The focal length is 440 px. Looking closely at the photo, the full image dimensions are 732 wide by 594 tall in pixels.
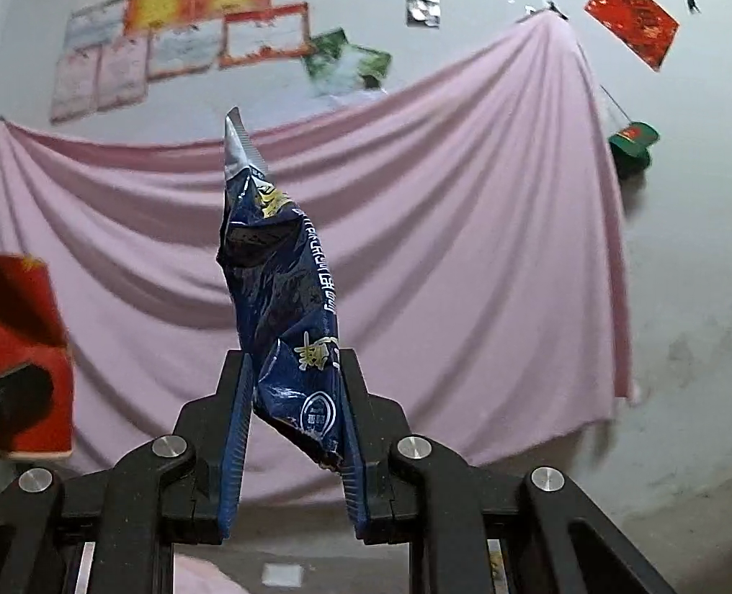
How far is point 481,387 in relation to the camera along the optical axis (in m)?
1.008

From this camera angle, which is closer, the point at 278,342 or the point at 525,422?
the point at 278,342

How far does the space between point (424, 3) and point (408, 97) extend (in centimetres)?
36.7

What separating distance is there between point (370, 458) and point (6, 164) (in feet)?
5.054

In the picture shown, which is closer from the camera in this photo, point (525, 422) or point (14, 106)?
point (525, 422)

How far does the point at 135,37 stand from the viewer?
1.136 meters

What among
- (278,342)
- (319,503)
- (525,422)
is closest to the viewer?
(278,342)

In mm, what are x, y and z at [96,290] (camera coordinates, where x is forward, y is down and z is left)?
(1045, -3, 726)

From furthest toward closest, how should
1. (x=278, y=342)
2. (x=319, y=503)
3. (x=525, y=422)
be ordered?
(x=319, y=503) → (x=525, y=422) → (x=278, y=342)

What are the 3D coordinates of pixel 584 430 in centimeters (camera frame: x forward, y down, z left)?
(107.1, 37.2, -60.8)

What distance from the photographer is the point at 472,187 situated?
3.467 ft

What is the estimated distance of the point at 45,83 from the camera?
3.739ft

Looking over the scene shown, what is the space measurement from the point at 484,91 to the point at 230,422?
1187 millimetres

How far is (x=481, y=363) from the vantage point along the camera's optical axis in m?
1.013

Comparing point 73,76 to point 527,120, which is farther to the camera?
point 73,76

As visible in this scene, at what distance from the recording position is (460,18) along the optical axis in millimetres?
1115

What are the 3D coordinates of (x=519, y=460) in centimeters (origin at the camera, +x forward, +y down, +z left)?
(107.5, 43.4, -42.0)

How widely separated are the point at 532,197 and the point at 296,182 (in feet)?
1.949

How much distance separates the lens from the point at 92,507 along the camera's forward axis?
60 mm

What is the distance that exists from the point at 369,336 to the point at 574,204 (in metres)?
0.609

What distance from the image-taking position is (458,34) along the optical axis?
1.113m

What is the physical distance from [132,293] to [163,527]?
1.144 m

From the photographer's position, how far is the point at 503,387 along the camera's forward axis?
1005 mm
